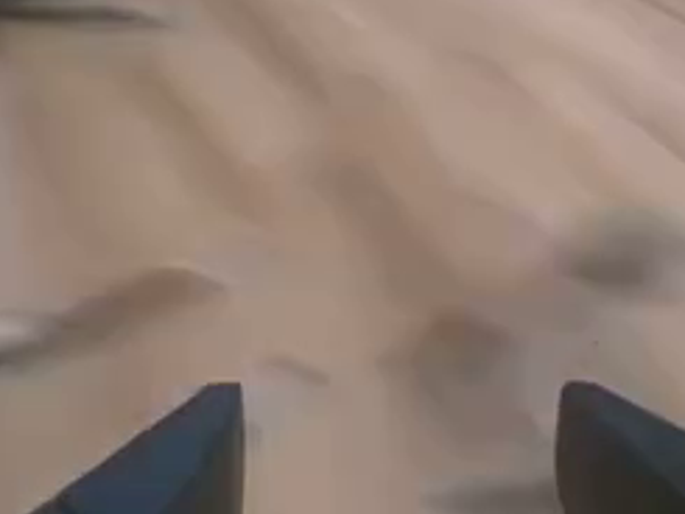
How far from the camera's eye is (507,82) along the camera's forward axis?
1.524ft

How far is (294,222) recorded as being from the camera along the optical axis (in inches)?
16.85

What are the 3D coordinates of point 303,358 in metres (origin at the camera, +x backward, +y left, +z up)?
(-0.375, 0.016, -0.042)

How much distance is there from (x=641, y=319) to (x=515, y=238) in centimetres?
6.6

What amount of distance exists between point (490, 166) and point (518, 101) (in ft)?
0.15

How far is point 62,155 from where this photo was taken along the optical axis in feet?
1.63

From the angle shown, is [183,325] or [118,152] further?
[118,152]

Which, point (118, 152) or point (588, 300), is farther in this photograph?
point (118, 152)

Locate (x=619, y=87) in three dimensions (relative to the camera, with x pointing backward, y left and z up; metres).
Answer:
(-0.445, -0.134, 0.082)

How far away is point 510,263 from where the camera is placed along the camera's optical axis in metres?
0.39

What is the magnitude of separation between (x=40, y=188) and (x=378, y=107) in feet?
0.61

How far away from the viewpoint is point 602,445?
9.2cm

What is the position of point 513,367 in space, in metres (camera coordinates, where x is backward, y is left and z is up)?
(-0.353, -0.066, -0.043)

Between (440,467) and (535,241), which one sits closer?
(440,467)

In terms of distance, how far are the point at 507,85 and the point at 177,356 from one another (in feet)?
0.70

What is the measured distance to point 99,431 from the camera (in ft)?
1.22

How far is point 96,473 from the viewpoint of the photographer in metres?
0.08

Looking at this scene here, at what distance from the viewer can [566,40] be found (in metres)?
0.48

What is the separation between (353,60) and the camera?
0.50 m

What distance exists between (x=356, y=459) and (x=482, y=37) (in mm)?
255

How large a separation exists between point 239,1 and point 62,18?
0.12m

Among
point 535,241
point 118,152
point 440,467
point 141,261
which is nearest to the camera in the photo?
point 440,467

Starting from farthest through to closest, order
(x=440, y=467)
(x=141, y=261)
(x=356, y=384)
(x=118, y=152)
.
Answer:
(x=118, y=152), (x=141, y=261), (x=356, y=384), (x=440, y=467)
